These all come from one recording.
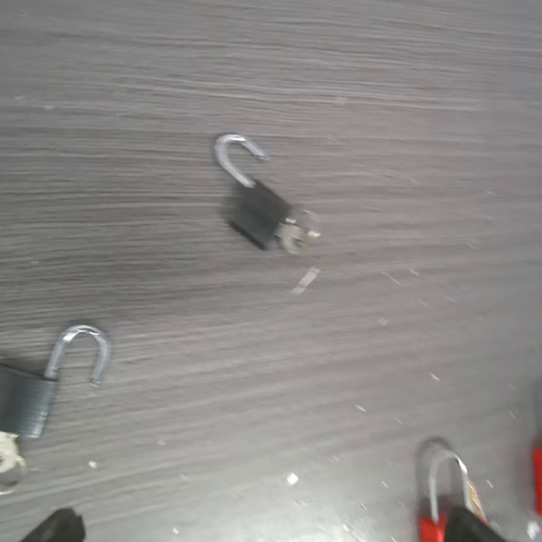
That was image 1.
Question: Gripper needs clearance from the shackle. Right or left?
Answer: Right.

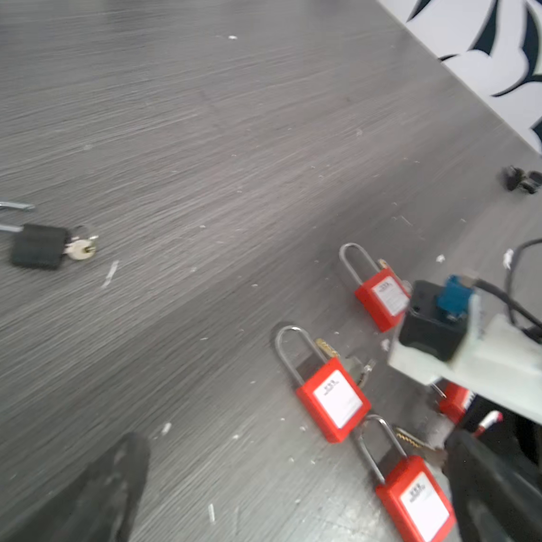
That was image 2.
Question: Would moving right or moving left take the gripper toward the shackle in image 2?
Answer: Right.

